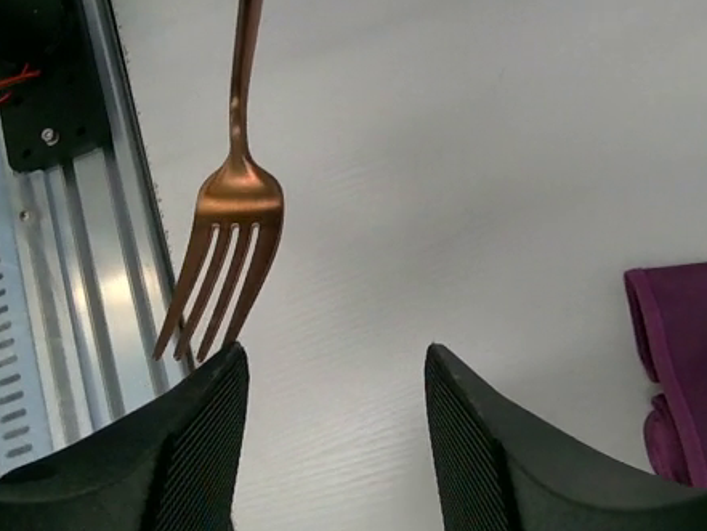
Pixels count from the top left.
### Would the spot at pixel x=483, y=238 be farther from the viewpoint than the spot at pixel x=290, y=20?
Nope.

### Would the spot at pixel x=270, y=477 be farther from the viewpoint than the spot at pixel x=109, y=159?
Nope.

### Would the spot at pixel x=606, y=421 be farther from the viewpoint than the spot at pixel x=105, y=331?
Nope.

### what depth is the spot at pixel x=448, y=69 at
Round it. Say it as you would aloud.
Thirty-seven centimetres.

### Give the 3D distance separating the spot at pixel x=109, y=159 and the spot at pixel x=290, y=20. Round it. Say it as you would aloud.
Fifteen centimetres.

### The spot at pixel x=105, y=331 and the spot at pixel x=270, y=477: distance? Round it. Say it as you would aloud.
Thirteen centimetres.

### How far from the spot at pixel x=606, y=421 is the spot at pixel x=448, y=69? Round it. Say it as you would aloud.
Twenty-one centimetres.

